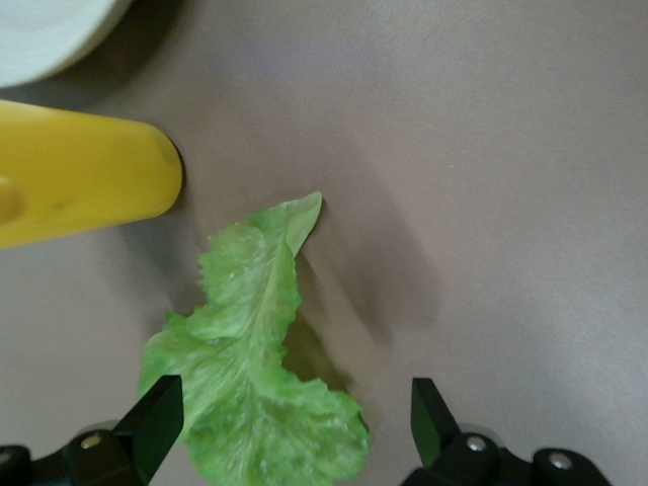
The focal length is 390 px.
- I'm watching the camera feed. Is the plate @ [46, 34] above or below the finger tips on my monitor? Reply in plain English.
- The plate @ [46, 34] appears above the finger tips in the picture.
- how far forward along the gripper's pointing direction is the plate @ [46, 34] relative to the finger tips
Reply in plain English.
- Still 38 millimetres.
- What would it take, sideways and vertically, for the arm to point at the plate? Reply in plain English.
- Approximately 120 millimetres to the left and 155 millimetres up.
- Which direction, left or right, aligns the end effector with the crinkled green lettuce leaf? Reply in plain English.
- I'm going with left.
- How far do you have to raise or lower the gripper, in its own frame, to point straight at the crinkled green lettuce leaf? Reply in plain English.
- Target offset 35 millimetres down.
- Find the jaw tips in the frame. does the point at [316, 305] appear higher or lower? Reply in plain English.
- The point at [316, 305] is higher in the frame.
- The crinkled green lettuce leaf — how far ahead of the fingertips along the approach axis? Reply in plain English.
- 26 millimetres forward.
